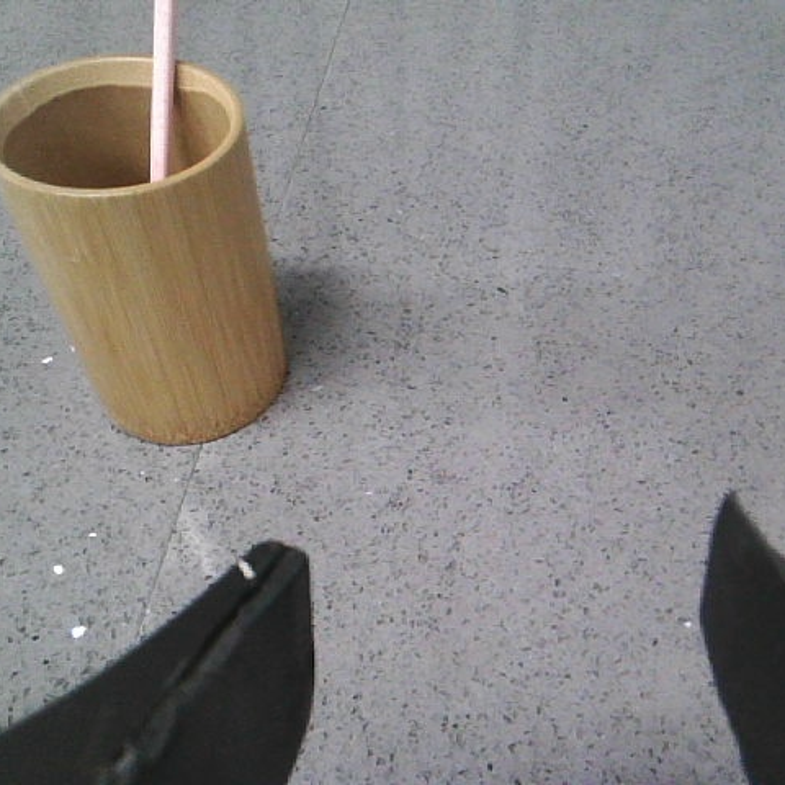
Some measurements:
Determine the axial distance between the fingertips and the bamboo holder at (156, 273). about 163 mm
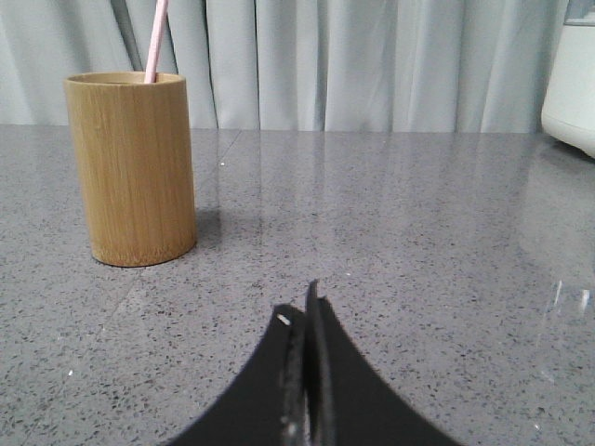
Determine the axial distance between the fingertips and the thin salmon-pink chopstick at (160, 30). about 285 mm
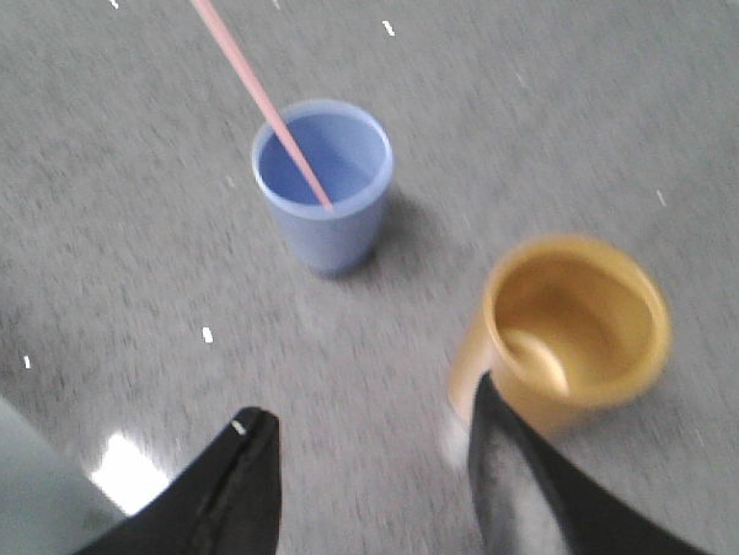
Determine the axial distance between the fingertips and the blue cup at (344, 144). about 285 mm
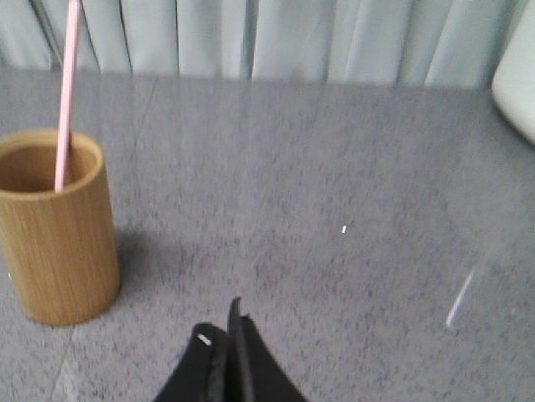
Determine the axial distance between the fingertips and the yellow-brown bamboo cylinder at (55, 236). about 192 mm
